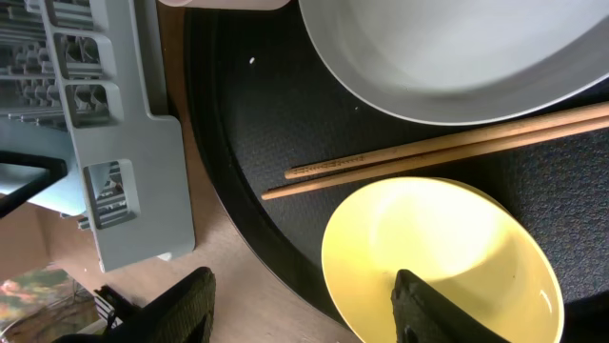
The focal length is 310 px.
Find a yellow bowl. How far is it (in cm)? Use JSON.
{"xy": [447, 252], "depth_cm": 19.4}
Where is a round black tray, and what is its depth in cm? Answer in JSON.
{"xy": [238, 143], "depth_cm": 28.7}
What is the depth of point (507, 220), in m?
0.133
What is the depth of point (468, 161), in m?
0.177
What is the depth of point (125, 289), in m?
0.551
